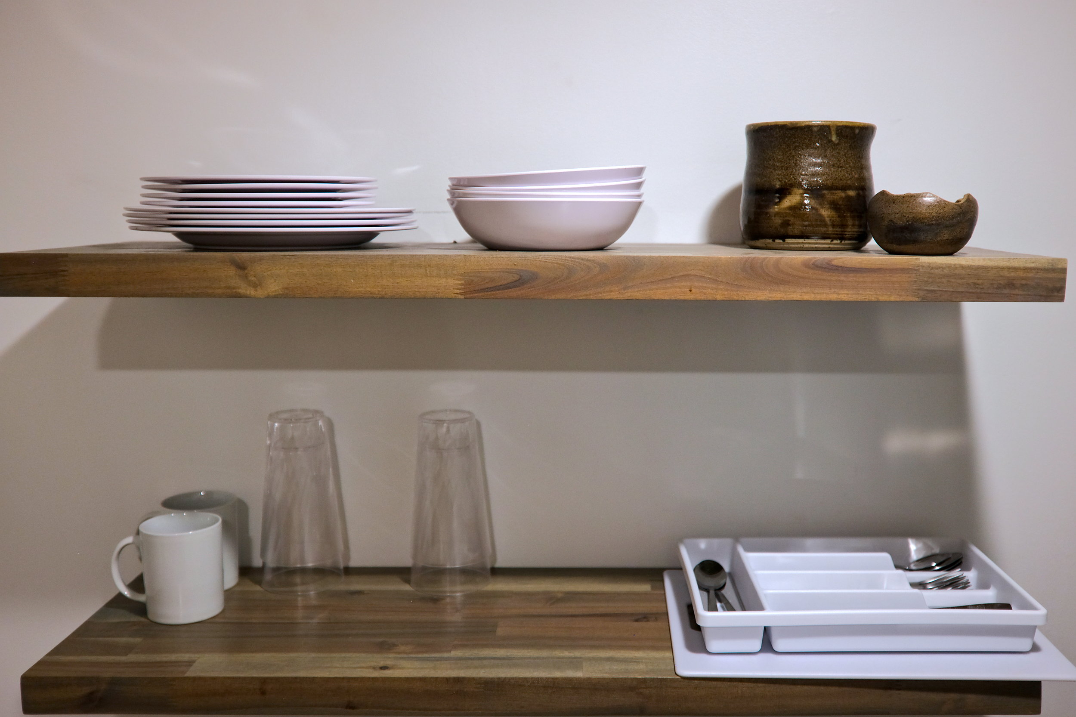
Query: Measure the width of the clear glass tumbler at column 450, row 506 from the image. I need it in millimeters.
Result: 72 millimeters.
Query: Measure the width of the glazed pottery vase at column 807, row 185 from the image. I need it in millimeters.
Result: 141 millimeters.
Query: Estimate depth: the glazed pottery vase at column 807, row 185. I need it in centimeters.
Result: 97.9 centimeters.
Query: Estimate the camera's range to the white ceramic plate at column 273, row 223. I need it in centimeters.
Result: 93.8 centimeters.
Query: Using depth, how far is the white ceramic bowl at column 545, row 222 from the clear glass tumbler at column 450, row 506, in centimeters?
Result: 32.2 centimeters.
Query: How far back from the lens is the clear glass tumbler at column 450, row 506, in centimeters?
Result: 111.8 centimeters.
